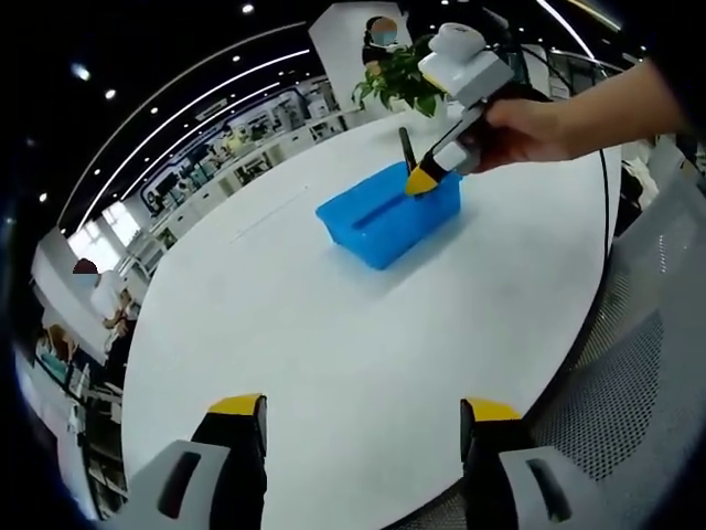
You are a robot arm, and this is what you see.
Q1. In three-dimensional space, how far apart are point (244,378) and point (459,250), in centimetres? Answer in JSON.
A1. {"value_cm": 28.8}

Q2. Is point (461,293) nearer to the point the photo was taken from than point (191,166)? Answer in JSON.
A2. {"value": true}

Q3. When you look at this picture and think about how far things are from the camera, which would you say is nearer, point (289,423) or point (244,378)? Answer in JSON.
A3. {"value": "point (289,423)"}

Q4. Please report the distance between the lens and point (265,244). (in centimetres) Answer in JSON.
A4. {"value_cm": 41.2}

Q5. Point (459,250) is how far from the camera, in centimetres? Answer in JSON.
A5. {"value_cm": 24.9}

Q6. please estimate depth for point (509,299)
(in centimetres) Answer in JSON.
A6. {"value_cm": 18.9}

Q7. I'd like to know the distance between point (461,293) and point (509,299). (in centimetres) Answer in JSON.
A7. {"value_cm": 4.8}

